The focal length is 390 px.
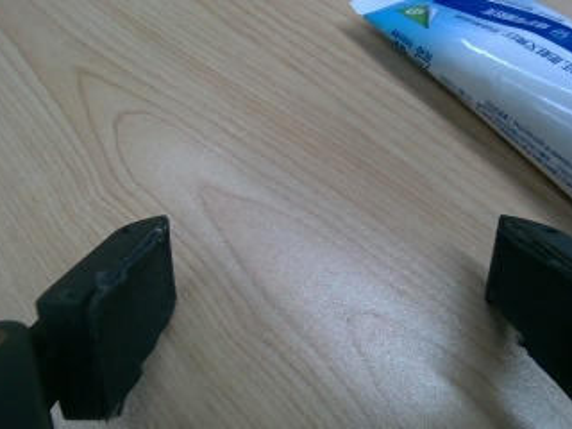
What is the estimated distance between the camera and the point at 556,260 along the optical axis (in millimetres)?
66

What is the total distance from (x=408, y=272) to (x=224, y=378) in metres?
0.054

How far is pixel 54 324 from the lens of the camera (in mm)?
59

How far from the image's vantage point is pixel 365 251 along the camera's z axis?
10.7cm

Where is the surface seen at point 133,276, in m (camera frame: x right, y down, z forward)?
(-0.027, 0.011, 0.070)

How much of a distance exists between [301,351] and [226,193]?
0.165 feet

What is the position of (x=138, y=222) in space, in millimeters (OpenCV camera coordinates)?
(-32, 2, 86)

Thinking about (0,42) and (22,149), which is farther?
(0,42)

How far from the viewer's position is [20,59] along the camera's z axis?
149 mm

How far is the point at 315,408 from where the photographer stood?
89 mm

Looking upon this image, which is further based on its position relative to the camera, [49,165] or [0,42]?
[0,42]

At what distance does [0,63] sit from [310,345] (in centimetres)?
15.4

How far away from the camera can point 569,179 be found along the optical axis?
10.2 cm

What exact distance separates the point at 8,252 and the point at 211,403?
72 mm

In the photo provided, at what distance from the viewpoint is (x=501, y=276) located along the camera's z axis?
81 millimetres

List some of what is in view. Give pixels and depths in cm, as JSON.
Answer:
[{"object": "toothpaste tube", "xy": [544, 99], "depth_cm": 10.3}]

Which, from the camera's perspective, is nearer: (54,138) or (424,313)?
(424,313)

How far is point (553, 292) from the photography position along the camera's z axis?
0.067 metres
